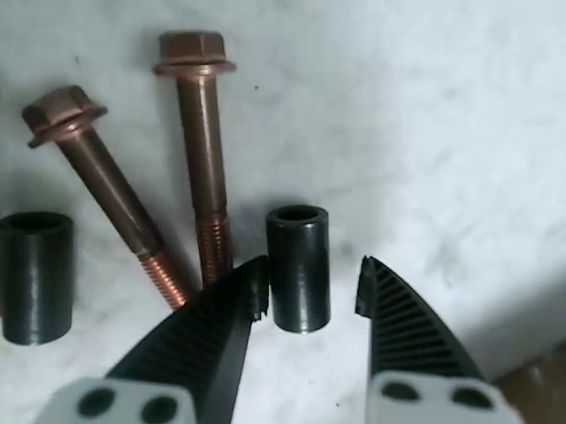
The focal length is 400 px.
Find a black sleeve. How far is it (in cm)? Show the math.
Pixel: (300, 256)
Edge pixels: (297, 205), (300, 333)
Span in pixels = sqrt((300 - 297)**2 + (333 - 205)**2) = 128 px
True span ~ 3.7 cm
Depth = focal length * true span / span in pixels = 400 * 3.7 / 128 = 11.6 cm
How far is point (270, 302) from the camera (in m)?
0.127
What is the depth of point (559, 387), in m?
0.123
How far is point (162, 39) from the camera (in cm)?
9.9
